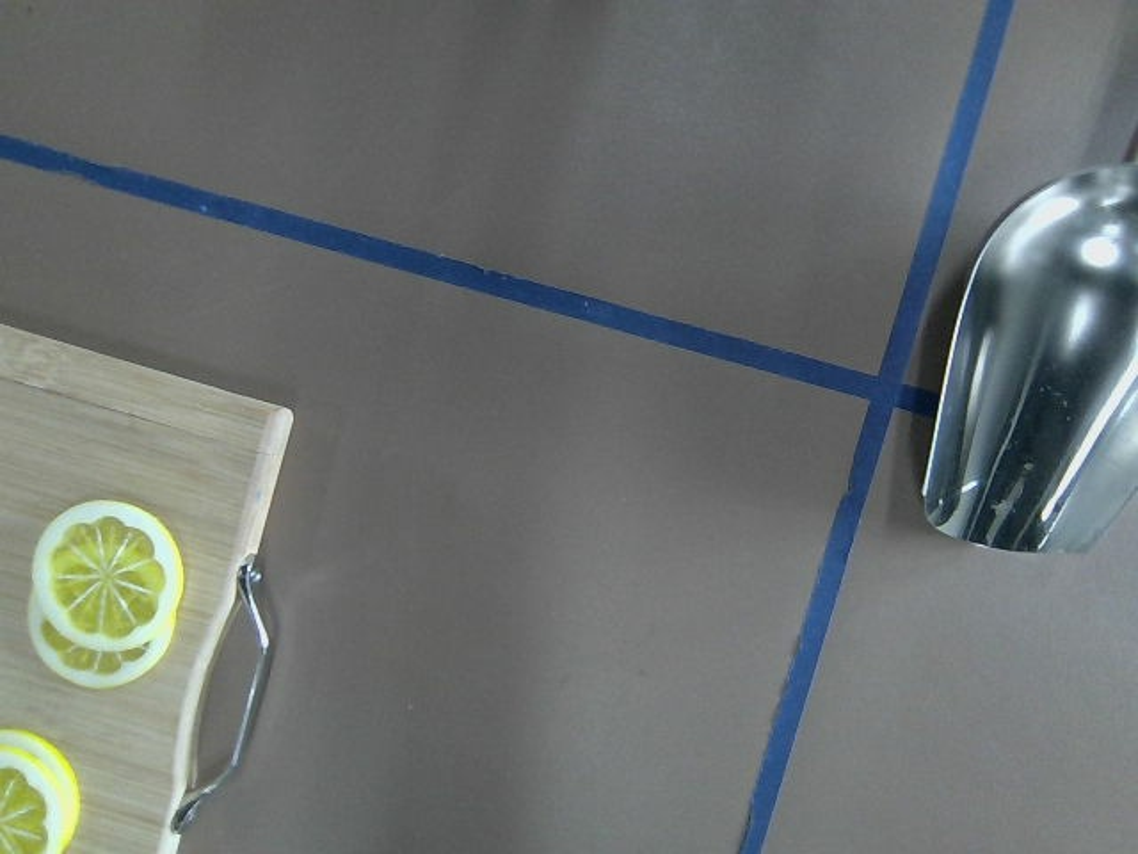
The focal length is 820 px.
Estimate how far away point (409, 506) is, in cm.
34.3
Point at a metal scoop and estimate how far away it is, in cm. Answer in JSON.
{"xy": [1033, 461], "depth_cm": 31.5}
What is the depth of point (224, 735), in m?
0.34
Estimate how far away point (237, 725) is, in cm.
34.5
